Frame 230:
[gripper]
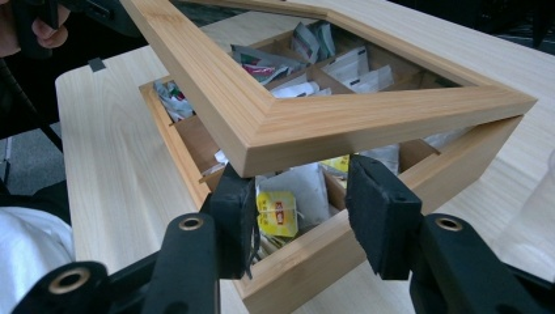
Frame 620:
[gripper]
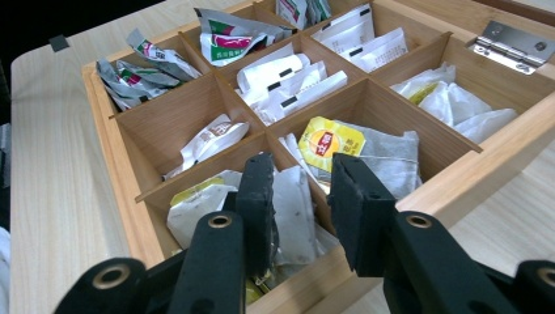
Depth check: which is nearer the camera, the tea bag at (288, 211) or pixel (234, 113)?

The tea bag at (288, 211).

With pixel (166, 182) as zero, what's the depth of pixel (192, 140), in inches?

2.8 in.

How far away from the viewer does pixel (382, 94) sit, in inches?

6.3 in.

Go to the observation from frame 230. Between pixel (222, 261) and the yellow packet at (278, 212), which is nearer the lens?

Pixel (222, 261).

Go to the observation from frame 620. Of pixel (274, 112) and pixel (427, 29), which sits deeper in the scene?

Pixel (427, 29).

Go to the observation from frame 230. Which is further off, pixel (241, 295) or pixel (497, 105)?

Pixel (497, 105).

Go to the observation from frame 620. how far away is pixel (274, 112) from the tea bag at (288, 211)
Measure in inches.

2.6 in.

